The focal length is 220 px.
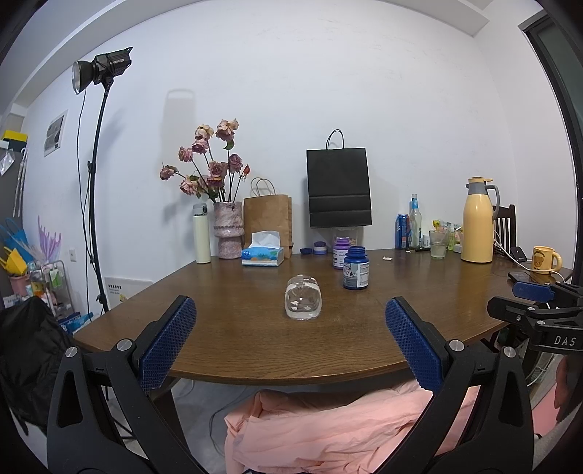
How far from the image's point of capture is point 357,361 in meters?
0.245

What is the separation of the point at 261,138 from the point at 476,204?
3.153 feet

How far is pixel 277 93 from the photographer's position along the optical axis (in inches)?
37.98

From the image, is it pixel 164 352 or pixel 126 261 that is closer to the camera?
pixel 164 352

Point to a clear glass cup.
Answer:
[303, 297]

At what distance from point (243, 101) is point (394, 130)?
778 millimetres

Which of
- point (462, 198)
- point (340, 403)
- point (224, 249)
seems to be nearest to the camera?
point (340, 403)

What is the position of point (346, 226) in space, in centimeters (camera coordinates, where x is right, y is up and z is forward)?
(22.7, 2.4, 88.7)

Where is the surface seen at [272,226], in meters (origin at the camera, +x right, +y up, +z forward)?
(-0.075, 0.022, 0.937)

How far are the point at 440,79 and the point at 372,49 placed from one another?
49.4 centimetres

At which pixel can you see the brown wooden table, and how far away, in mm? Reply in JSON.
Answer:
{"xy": [255, 346], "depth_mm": 293}

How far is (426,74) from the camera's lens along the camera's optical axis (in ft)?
3.104

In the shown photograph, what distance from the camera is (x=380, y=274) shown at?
0.623 metres

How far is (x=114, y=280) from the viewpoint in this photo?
1047 millimetres

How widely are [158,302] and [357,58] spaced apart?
1.421m

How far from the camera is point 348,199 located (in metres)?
0.879

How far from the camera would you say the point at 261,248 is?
2.619 feet

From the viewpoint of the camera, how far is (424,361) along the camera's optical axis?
2.58 inches

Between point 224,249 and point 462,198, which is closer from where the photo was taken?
point 224,249
